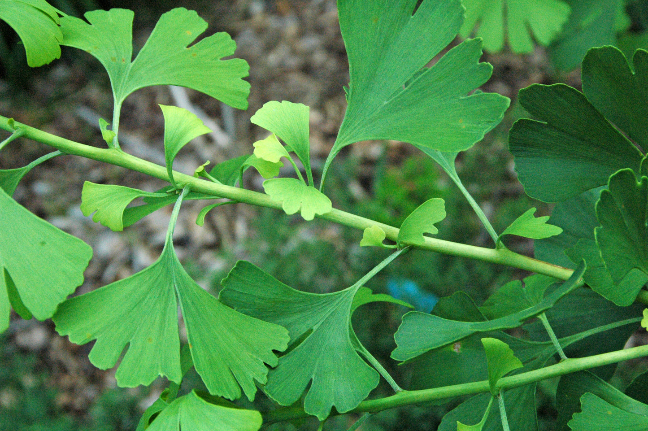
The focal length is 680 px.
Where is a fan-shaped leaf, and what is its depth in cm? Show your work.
Pixel: (161, 54)
Endpoints: (61, 28), (247, 75)
Apparent span = sqrt((247 - 61)^2 + (75 - 28)^2) = 192 px
Real span ≈ 7.2 cm
Depth = focal length * real span / apparent span = 680 * 7.2 / 192 = 25.5 cm
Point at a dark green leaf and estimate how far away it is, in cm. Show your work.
Pixel: (452, 330)
Endpoints: (391, 354), (576, 285)
Apparent span = sqrt((576 - 391)^2 + (354 - 285)^2) = 197 px
Real span ≈ 6.3 cm
Depth = focal length * real span / apparent span = 680 * 6.3 / 197 = 21.7 cm
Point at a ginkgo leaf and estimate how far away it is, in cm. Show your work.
Pixel: (157, 329)
Endpoints: (62, 304), (276, 358)
Apparent span = sqrt((276 - 62)^2 + (358 - 304)^2) = 221 px
Real span ≈ 7.4 cm
Depth = focal length * real span / apparent span = 680 * 7.4 / 221 = 22.8 cm
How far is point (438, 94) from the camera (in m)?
0.231
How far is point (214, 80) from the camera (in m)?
0.255
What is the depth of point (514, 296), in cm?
27.6
